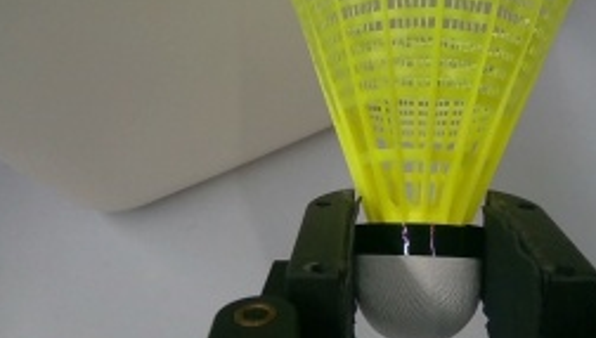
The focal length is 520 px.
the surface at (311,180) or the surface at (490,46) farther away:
the surface at (311,180)
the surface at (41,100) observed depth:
17 centimetres
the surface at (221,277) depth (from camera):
21 centimetres
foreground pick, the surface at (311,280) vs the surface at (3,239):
the surface at (311,280)
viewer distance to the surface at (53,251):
24 centimetres
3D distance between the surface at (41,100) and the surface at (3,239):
11 centimetres
